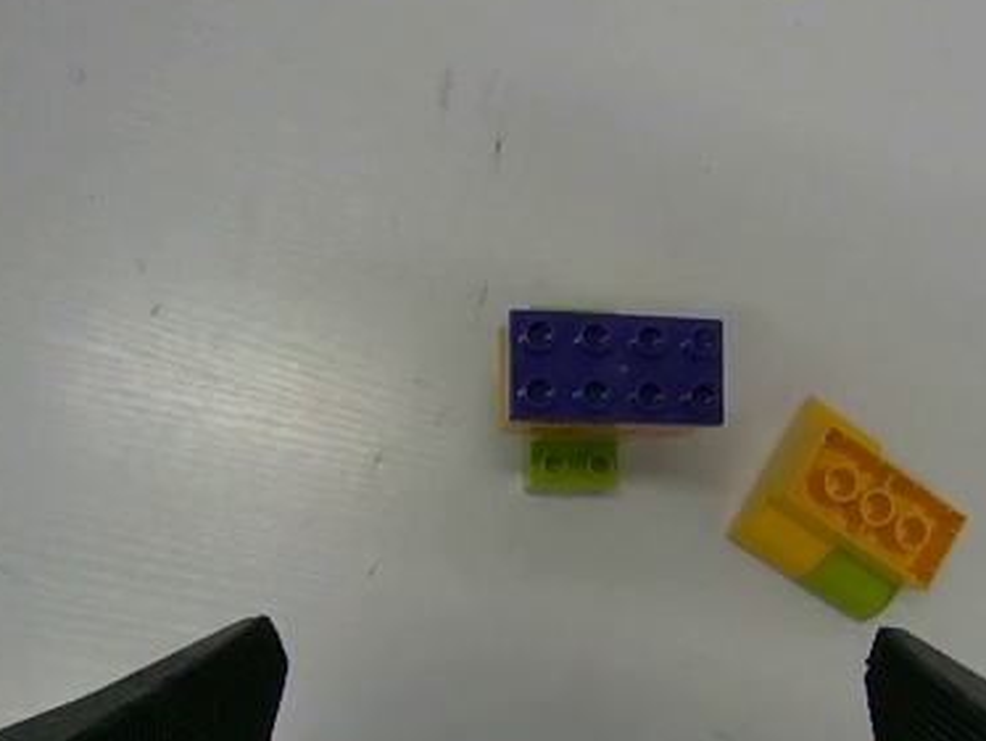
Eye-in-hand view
If the gripper shifted slightly right, as seen from its camera, would its distance to the orange-yellow lego at (847,504) become smaller or larger?
Smaller.
If the orange-yellow lego at (847,504) were nudged slightly to the left from the camera's view, would the orange-yellow lego at (847,504) and the blue-purple lego at (615,367) end up further apart or closer together?
Closer together.
